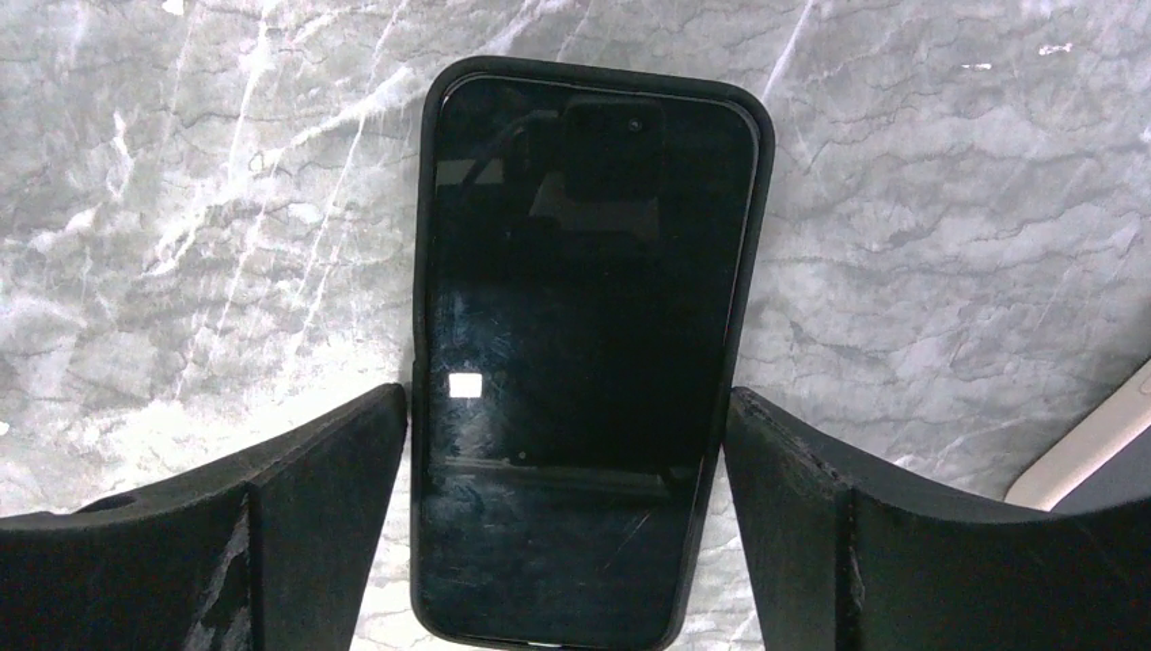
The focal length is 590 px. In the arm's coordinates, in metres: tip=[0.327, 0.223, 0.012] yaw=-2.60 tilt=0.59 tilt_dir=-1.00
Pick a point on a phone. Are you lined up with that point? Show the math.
Phone: at (597, 168)
Spot straight below the gripper: (563, 396)
Gap right in the picture ~ 0.009 m
Gap up in the picture ~ 0.055 m
Picture right, in the arm's axes = (cos(yaw), sin(yaw)) = (cos(-2.60), sin(-2.60)) = (-0.857, -0.516)
Picture up, in the arm's axes = (-sin(yaw), cos(yaw)) = (0.516, -0.857)
Move = gap right * picture right + gap up * picture up = 0.009 * (-0.857, -0.516) + 0.055 * (0.516, -0.857) = (0.021, -0.052) m
Goal = tip + move = (0.327, 0.223) + (0.021, -0.052) = (0.348, 0.171) m
Length of the move = sqrt(0.021**2 + (-0.052)**2) = 0.056 m
Lined up (within 0.02 m)? 0.056 >= 0.02, so no
